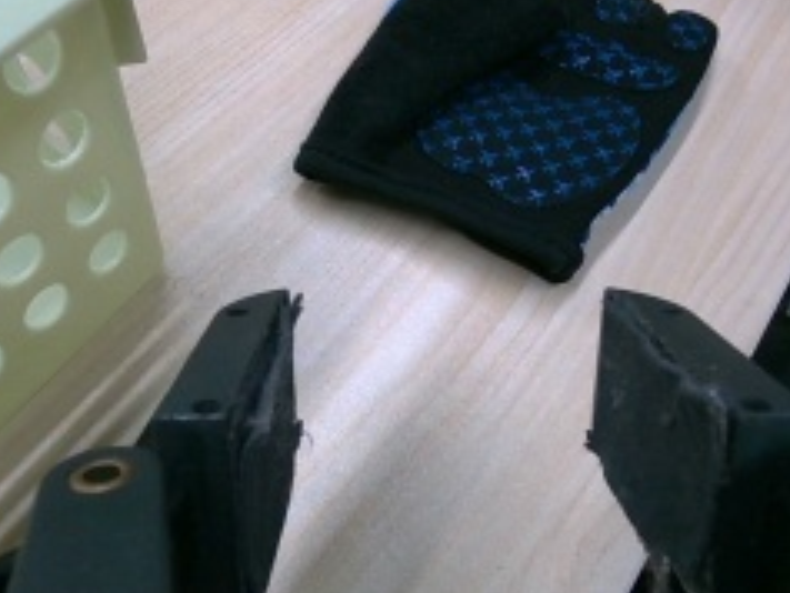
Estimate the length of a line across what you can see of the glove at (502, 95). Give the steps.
Real size ≈ 7.5 cm
Edges: (379, 27), (638, 171)
Size in the image = √((638 − 379)² + (171 − 27)²) = 296 px
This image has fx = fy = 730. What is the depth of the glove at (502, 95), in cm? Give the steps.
Distance = focal length × real size / size in the image = 730 × 7.5 / 296 = 18.5 cm
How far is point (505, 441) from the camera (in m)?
0.145
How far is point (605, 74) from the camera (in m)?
0.192
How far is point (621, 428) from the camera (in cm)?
9.4
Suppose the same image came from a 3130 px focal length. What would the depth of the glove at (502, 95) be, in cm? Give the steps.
Distance = focal length × real size / size in the image = 3130 × 7.5 / 296 = 79.3 cm
